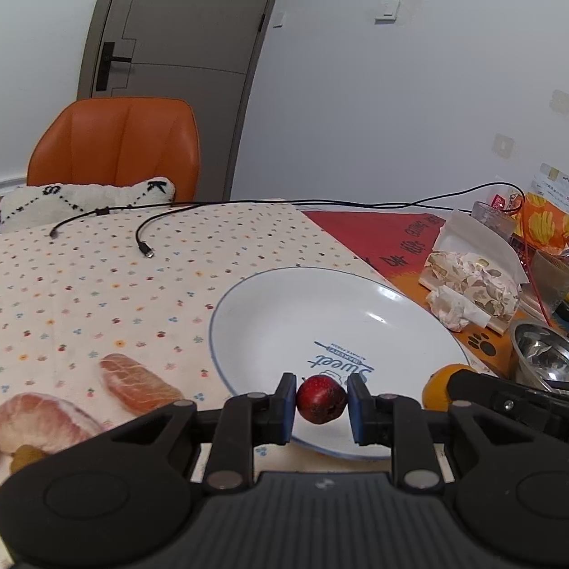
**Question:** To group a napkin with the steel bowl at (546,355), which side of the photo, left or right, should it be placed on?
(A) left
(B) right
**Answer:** B

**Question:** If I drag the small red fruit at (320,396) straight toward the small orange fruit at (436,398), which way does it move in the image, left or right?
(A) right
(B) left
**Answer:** A

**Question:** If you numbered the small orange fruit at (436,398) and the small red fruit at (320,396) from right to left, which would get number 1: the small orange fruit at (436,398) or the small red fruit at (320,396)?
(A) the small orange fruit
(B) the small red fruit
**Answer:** A

